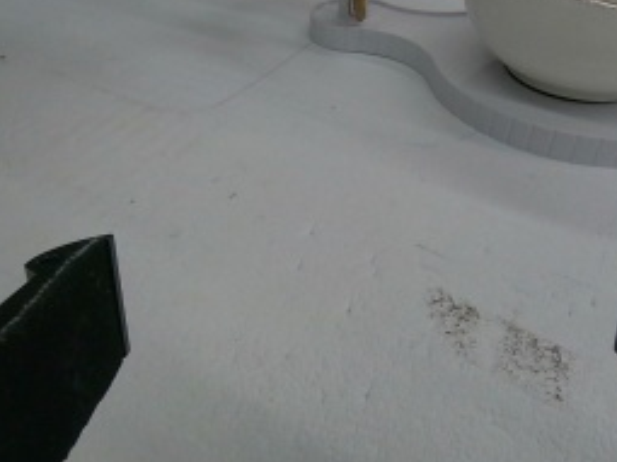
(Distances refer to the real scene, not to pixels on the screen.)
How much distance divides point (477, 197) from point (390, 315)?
7.9 centimetres

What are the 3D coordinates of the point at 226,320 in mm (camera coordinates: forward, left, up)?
(185, 29, -31)

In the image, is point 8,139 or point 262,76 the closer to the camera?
point 8,139

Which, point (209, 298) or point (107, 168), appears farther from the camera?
point (107, 168)

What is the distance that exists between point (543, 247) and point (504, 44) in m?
0.106

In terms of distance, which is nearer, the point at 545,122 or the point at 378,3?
the point at 545,122

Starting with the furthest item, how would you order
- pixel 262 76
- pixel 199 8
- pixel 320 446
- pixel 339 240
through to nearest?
pixel 199 8 > pixel 262 76 > pixel 339 240 > pixel 320 446

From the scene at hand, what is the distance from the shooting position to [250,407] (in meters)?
0.160

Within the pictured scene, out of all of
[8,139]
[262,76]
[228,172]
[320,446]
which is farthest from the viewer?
[262,76]

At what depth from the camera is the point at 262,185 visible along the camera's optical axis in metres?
0.240

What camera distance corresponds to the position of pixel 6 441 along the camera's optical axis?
6.1 cm

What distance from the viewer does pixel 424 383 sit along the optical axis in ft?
0.541

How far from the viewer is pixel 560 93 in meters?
0.259

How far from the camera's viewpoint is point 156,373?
17.0 centimetres

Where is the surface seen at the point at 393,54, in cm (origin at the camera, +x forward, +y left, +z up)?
(32.6, -5.3, 11.0)

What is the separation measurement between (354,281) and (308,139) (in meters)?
0.097

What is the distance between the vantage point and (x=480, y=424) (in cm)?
15.5

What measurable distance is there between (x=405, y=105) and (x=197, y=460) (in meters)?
0.211

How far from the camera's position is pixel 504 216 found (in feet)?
0.727

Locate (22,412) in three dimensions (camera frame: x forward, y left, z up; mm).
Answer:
(64, 35, -22)

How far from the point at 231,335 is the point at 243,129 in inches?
5.08

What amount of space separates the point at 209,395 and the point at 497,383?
91mm

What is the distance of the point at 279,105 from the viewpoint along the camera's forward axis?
29.1cm
